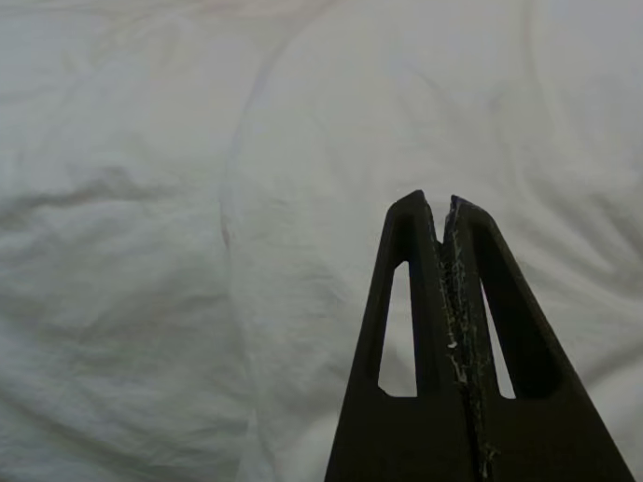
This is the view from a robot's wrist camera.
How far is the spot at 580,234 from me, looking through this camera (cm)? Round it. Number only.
34
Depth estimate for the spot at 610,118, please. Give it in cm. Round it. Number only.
34
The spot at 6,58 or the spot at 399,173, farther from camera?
spot at 6,58
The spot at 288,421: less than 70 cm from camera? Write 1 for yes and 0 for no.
1
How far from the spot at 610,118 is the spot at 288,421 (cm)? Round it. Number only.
28
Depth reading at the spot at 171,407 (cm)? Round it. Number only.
51
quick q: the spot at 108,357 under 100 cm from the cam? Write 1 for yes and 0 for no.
1
